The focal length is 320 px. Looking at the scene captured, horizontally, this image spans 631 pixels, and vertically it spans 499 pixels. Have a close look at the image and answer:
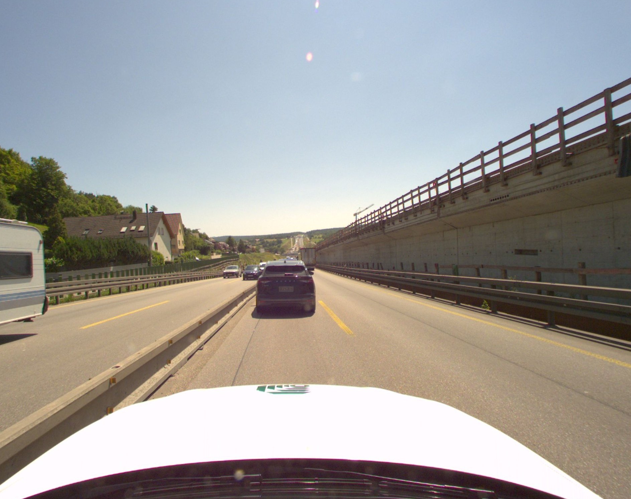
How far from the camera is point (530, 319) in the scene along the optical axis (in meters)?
8.57

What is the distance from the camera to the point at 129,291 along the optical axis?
18.6 metres

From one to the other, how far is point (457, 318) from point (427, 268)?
1141 cm

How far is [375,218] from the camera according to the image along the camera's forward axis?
101 ft

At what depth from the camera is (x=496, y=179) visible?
14.2 metres

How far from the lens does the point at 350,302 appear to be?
1230cm

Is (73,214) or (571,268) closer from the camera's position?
(571,268)

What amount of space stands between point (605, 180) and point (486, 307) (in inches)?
180

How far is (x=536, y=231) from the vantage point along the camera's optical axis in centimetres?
1367

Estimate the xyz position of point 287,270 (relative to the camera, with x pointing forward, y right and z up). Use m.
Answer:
(9.16, -0.84, -0.58)

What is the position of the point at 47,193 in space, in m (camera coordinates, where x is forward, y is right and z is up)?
(64.48, -58.41, 12.03)

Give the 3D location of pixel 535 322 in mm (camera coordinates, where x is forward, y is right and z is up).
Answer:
(8249, 5112, -1711)

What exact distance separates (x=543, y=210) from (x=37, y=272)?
16101mm

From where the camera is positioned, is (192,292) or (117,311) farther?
(192,292)

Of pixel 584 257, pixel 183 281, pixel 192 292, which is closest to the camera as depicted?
pixel 584 257

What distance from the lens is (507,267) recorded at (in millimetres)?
12871

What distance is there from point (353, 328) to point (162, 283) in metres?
21.1

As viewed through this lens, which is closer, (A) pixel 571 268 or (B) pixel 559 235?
(A) pixel 571 268

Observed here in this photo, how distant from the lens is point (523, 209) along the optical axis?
45.0 feet

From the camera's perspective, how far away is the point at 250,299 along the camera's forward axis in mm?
13319

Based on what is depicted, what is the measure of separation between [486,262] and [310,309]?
36.6ft

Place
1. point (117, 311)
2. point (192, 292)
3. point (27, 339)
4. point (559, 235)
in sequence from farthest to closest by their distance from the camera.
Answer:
point (192, 292)
point (559, 235)
point (117, 311)
point (27, 339)

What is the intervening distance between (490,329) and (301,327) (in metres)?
4.12
